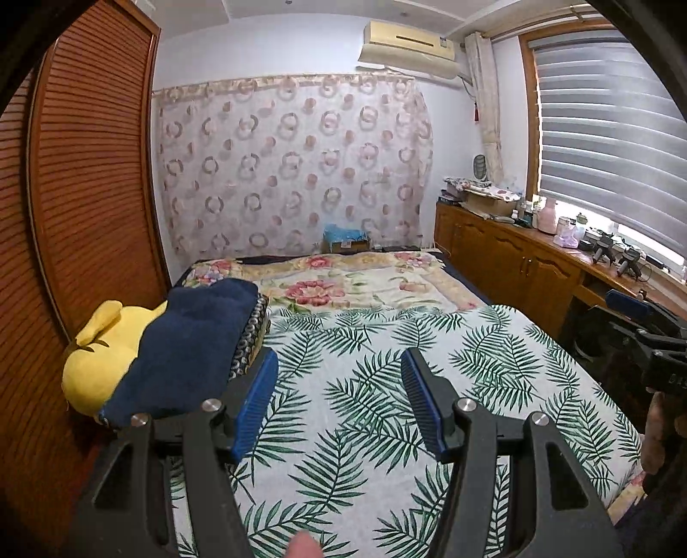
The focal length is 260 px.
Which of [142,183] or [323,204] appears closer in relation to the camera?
[142,183]

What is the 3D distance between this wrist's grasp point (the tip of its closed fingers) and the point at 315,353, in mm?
283

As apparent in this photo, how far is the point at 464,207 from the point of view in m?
1.870

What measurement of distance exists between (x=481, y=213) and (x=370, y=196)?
0.899 m

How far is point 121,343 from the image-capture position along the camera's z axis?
1.589 ft

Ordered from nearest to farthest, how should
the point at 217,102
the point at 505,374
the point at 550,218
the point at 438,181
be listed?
the point at 505,374
the point at 550,218
the point at 217,102
the point at 438,181

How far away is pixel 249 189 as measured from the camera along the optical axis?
6.106ft

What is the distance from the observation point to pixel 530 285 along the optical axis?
1291 mm

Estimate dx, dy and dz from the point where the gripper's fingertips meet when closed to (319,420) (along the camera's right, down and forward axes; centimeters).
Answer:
(-2.6, 12.8, 15.8)

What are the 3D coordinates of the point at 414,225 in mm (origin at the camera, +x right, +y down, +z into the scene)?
(647, -529, 2231)

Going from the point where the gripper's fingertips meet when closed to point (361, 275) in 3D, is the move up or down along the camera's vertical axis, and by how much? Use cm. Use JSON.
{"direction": "up", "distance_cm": 8.5}

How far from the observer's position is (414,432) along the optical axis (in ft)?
0.885

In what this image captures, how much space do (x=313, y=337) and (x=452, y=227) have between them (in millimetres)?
1987

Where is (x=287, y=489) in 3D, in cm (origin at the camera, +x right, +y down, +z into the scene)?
(-5.3, 20.5, 20.3)

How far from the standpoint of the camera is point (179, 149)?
1570 millimetres

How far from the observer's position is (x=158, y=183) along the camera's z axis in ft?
5.356

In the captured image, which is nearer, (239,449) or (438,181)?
(239,449)

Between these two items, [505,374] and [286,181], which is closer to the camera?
[505,374]

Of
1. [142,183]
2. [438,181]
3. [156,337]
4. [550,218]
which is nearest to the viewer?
[156,337]

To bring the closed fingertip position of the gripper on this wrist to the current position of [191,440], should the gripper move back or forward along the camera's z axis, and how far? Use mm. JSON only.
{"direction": "back", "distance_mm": 75}

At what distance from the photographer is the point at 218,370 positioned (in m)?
0.258

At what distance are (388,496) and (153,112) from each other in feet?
8.229

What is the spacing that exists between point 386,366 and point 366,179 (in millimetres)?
1924

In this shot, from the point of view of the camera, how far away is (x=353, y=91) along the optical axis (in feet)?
5.512

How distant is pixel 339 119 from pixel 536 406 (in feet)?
6.969

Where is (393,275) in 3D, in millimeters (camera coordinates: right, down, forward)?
(267, -52, 1334)

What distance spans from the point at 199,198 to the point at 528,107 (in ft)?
8.793
